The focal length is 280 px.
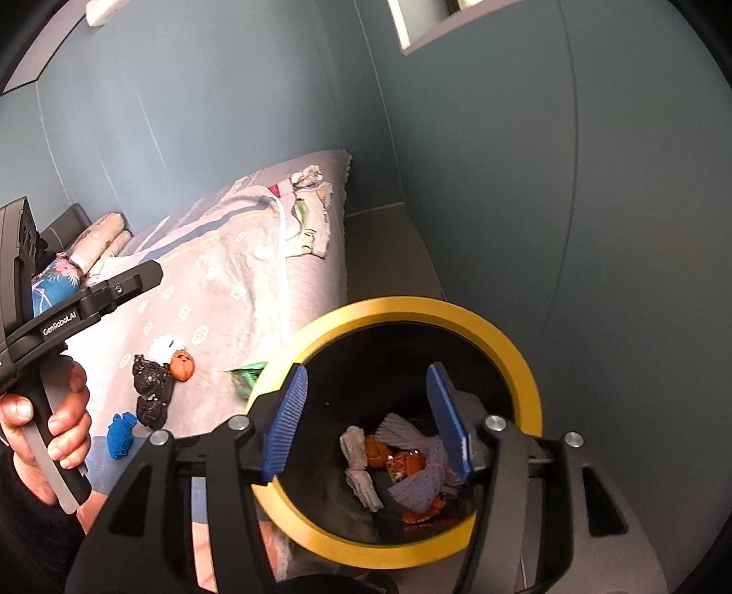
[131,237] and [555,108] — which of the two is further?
[131,237]

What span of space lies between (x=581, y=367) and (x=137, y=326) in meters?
0.929

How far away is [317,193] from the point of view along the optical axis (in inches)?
34.14

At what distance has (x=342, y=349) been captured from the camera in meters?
0.327

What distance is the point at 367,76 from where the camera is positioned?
1206mm

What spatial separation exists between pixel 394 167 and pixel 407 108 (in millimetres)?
779

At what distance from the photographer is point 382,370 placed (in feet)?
1.165

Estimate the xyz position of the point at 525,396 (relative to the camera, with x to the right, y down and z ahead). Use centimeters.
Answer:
(13.4, 8.5, 20.1)

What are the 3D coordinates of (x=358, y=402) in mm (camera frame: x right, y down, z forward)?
(-13, 154, 388)

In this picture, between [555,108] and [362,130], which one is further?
[362,130]

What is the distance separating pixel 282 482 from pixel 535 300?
374mm

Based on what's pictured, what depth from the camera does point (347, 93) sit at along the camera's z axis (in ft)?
4.157

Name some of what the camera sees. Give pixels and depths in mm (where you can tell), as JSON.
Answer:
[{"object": "blue wad", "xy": [119, 433]}, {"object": "black crumpled bags", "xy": [151, 389]}, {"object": "white tied paper wad", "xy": [359, 465], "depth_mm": 383}, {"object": "orange ball", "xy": [182, 364], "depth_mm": 385}]

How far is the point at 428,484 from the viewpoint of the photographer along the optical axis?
0.998 feet

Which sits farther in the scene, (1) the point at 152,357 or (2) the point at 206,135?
(2) the point at 206,135

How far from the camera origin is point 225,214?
0.831 meters

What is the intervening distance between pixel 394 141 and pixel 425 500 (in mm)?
1645

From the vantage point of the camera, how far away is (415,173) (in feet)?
3.579
